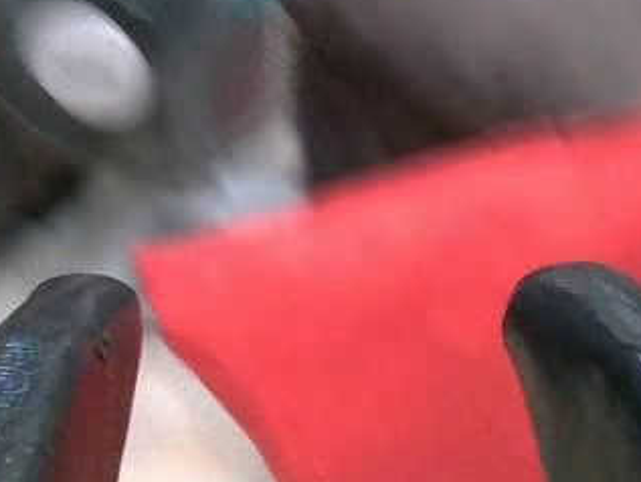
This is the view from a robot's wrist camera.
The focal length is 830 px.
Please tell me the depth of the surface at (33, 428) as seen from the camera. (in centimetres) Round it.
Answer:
6 cm
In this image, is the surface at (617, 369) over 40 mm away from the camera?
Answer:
Yes
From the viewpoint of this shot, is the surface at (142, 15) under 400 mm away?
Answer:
No
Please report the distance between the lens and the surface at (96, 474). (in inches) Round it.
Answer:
3 in
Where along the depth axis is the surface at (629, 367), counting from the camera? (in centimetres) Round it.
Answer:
8 cm
